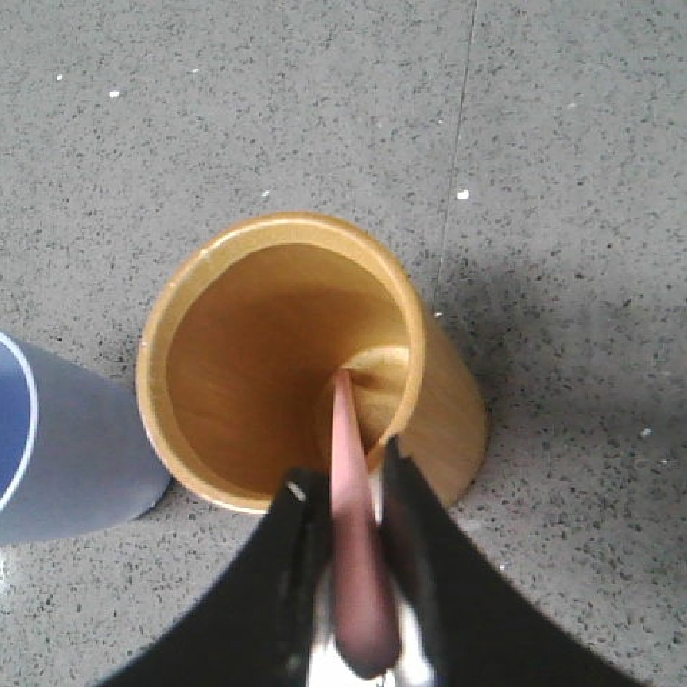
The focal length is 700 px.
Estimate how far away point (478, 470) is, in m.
0.285
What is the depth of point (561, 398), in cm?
28.4
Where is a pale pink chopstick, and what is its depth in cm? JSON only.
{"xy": [368, 643], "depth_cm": 8.6}
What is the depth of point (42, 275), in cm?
39.4
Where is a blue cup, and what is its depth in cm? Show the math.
Position in the image: (37, 473)
Endpoints: (28, 344), (28, 540)
Size in pixels = 540 - 344 = 196 px
Physical size ≈ 6.9 cm
Depth = focal length * physical size / size in pixels = 700 * 6.9 / 196 = 24.6 cm
